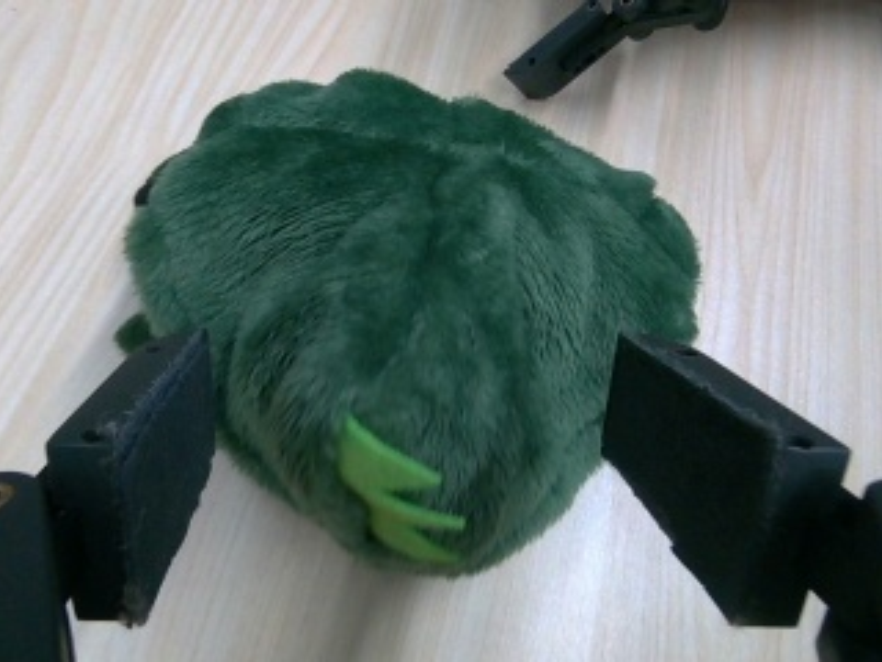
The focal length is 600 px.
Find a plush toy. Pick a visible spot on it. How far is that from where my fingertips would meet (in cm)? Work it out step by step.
Where the fingertips would meet: at (409, 371), depth ≈ 11.4 cm
Plush toy: at (409, 274), depth ≈ 12.9 cm
Forward = object depth - fingertip depth = 12.9 - 11.4 = 1.5 cm
Right of the fingertips ≈ 0.1 cm
Down from the fingertips ≈ -2.0 cm
Distance = √(forward² + right² + down²) = √(1.5² + 0.1² + (-2.0)²) = 2.5 cm
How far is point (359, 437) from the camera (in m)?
0.119
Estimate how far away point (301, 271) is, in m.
0.134
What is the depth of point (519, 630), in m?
0.165
